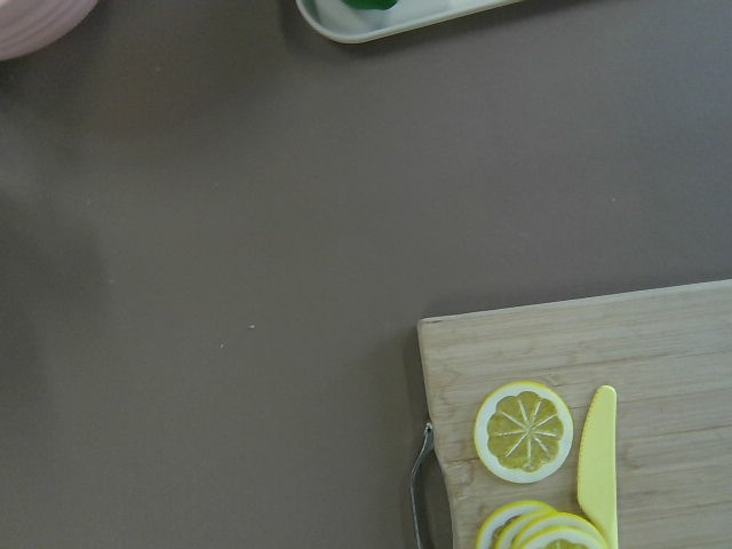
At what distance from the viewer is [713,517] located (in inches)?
12.27

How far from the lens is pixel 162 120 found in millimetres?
331

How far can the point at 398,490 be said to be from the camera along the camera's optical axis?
325 millimetres

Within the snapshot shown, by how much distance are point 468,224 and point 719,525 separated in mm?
232

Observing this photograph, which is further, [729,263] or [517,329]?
[729,263]

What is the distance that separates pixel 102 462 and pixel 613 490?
0.303 metres

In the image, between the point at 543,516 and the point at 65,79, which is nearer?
the point at 543,516

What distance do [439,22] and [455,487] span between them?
0.935ft

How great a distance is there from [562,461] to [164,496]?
23.7cm

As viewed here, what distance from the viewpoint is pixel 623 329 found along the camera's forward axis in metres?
0.315

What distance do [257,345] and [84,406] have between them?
111mm

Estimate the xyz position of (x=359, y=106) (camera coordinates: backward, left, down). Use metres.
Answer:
(-0.334, 0.004, -0.107)

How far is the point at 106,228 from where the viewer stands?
12.89 inches

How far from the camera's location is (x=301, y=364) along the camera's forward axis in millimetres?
327

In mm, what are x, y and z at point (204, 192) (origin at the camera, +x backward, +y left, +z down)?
(-330, 100, -52)

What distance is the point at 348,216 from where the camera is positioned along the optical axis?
331mm

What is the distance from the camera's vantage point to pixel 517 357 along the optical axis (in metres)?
0.312

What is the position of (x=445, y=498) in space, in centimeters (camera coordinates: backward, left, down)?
(-32.4, -4.8, 13.5)

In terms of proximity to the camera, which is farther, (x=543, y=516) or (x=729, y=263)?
(x=729, y=263)

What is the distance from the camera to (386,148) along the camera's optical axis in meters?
0.333

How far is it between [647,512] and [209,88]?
36.8cm
